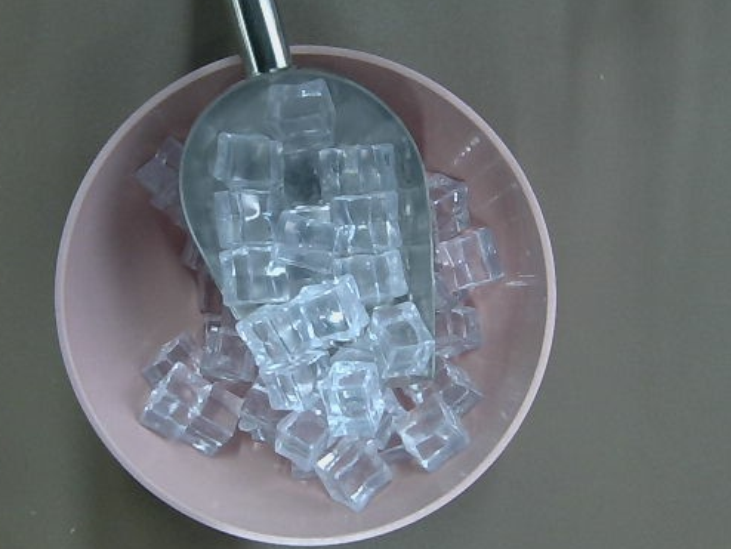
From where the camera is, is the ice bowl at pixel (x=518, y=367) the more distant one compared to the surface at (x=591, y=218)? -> No.
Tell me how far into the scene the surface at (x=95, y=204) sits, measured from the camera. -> The surface at (x=95, y=204) has a depth from the camera of 27.4 centimeters.
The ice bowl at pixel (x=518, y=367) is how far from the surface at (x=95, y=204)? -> The straight-line distance between the surface at (x=95, y=204) and the ice bowl at pixel (x=518, y=367) is 18.7 centimeters.
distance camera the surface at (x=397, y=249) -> Looking through the camera, the surface at (x=397, y=249) is about 28.3 centimeters away.
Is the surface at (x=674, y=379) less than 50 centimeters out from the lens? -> Yes.
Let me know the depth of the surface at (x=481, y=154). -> The range from the camera to the surface at (x=481, y=154) is 28.7 centimeters.
